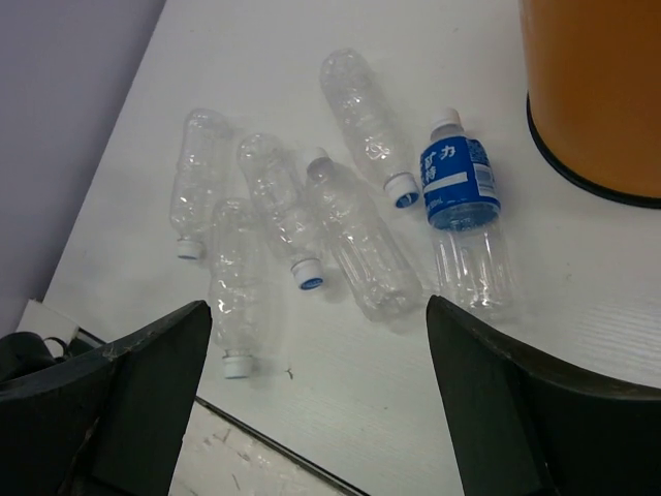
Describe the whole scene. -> Several empty, clear plastic bottles lie on a white surface, and one of them has a label. A large rounded object stands at the top right, and a plain greyish wall area is at the left. Two dark gripper fingers reach in from the bottom of the view.
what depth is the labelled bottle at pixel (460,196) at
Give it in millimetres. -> 348
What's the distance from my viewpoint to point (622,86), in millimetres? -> 227
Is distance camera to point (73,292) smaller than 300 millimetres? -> no
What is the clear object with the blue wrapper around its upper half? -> It is a plastic drink bottle.
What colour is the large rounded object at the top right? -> Orange-brown
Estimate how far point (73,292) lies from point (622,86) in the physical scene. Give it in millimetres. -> 796
